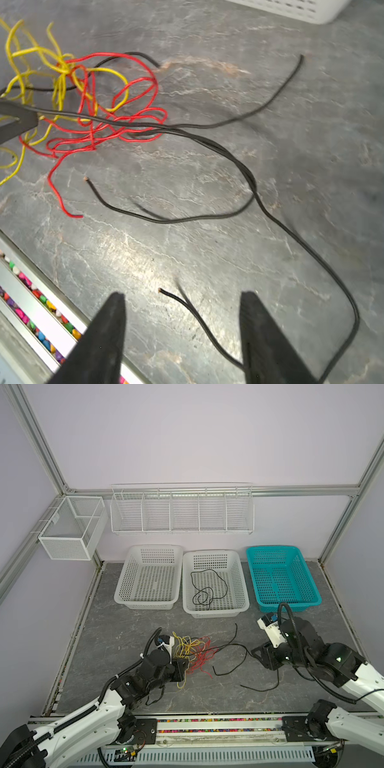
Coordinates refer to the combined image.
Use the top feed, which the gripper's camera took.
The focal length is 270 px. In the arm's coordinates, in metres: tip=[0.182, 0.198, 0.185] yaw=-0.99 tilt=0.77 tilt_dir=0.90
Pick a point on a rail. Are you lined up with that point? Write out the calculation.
Rail: at (26, 297)
Going straight down, the gripper lands at: (233, 257)
Gap right in the image ≈ -0.244 m
Gap up in the image ≈ -0.047 m
Image right, in the arm's axes = (cos(yaw), sin(yaw)) = (cos(-0.99), sin(-0.99)) = (0.549, -0.836)
Image up, in the arm's axes = (-sin(yaw), cos(yaw)) = (0.836, 0.549)
Move = gap right × image right + gap up × image up = -0.244 × (0.549, -0.836) + (-0.047) × (0.836, 0.549) = (-0.173, 0.178) m
Goal = tip + move = (0.182, 0.198) + (-0.173, 0.178) = (0.009, 0.376) m
Length of the move = √((-0.173)² + 0.178²) = 0.248 m
Lined up (within 0.02 m)? 0.248 ≥ 0.02, so no
